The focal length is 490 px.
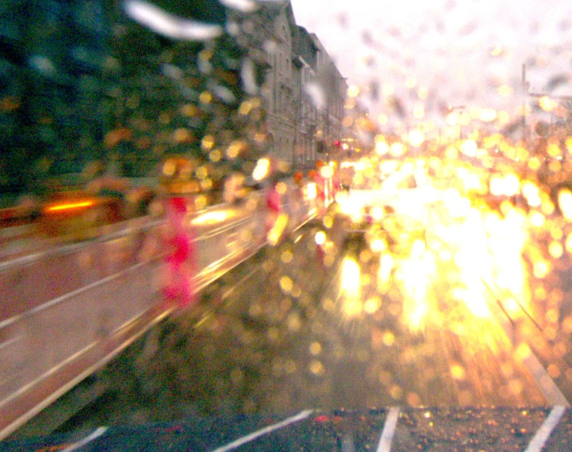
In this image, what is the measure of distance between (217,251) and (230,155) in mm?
4336

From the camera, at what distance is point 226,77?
409 inches

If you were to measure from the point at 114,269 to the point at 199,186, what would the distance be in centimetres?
651

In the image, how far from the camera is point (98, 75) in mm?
14033

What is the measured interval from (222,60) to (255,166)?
7.75ft

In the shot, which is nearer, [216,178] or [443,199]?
[216,178]

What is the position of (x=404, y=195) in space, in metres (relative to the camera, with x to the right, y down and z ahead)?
(2.62, -0.65, 10.35)

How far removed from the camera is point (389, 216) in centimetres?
989

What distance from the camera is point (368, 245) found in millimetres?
9331

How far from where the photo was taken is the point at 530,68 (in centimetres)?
3632

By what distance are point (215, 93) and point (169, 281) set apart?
6.43 metres

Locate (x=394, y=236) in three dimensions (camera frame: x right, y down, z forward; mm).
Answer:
(2118, 206, 9269)

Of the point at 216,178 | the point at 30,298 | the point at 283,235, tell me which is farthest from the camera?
the point at 216,178

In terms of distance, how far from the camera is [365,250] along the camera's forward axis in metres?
9.31

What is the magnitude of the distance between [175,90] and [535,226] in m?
8.37

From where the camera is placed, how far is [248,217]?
26.0 ft

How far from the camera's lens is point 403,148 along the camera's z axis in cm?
903

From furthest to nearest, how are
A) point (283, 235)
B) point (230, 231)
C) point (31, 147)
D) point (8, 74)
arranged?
point (31, 147), point (8, 74), point (283, 235), point (230, 231)

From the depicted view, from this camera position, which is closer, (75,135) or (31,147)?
(31,147)

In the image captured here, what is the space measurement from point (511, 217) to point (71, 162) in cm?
1467

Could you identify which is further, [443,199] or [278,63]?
[278,63]

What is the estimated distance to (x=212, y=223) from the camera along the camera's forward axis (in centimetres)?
645

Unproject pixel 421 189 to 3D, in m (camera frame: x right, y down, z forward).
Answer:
(3.28, -0.85, 11.28)
